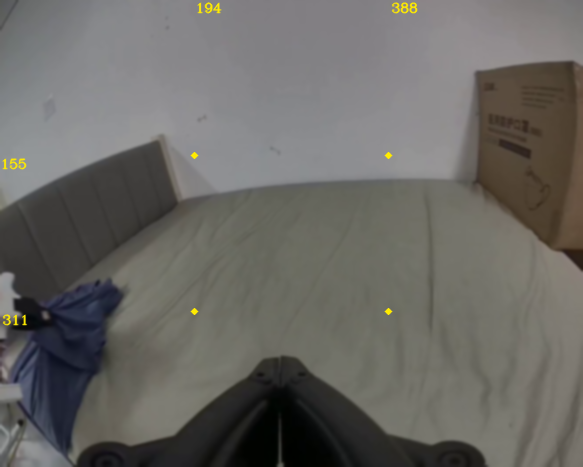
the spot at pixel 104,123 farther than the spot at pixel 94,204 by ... 16.5 inches
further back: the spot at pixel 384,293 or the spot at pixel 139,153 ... The spot at pixel 139,153
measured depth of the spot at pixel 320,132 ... 40.9 inches
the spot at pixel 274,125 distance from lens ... 41.9 inches
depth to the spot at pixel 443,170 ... 38.8 inches
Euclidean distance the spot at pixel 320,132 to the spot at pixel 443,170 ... 22.8 inches
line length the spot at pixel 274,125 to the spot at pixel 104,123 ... 43.4 inches
